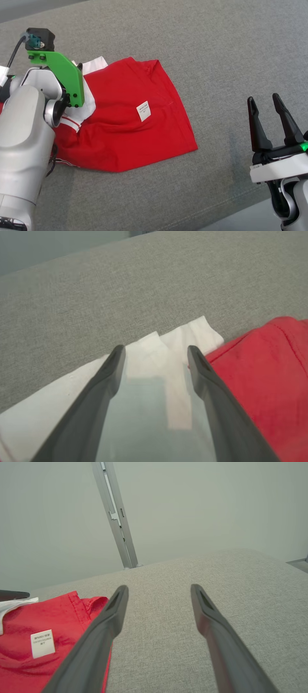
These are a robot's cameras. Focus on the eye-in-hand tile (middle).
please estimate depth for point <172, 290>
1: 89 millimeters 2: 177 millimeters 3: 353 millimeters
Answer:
2
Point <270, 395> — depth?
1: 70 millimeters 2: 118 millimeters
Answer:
2
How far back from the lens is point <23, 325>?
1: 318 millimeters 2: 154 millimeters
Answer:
2
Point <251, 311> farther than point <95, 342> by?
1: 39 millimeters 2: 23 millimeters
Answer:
2
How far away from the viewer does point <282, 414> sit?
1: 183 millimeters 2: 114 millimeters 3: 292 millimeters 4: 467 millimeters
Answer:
2
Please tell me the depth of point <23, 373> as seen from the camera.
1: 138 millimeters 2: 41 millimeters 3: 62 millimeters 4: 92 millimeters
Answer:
1
